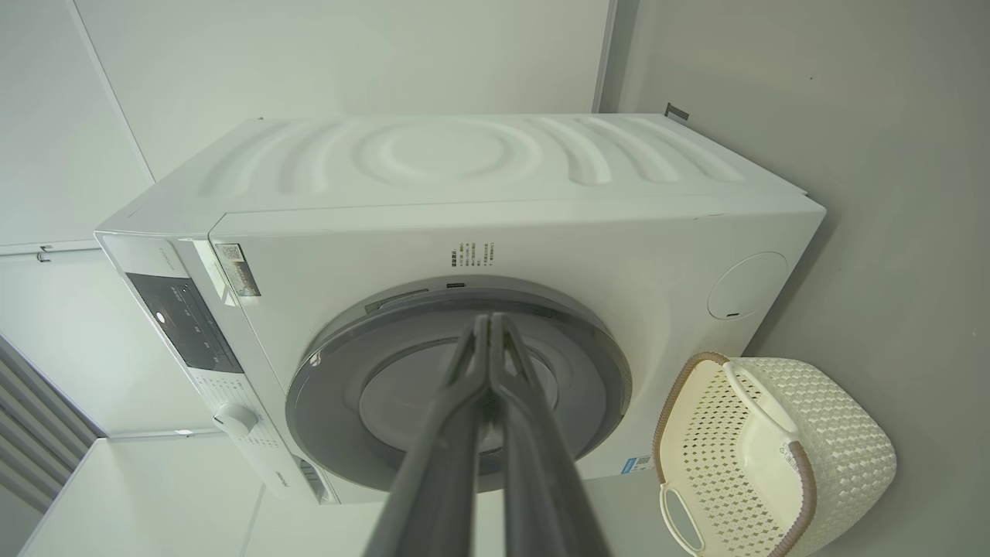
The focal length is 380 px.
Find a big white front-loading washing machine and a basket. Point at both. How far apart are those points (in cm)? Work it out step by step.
Big white front-loading washing machine: pixel (314, 252), depth ≈ 37.9 cm
Basket: pixel (751, 447), depth ≈ 59.6 cm
Difference across the image ≈ 65.7 cm
Depth difference = 59.6 − 37.9 = 21.7 cm
Total distance = √(difference across the image² + depth difference²) = √(65.7² + 21.7²) = 69.2 cm
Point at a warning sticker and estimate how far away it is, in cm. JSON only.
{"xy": [640, 463], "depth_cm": 71.9}
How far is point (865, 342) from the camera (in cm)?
41.8
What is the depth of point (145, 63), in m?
0.74
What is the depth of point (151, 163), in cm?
83.8
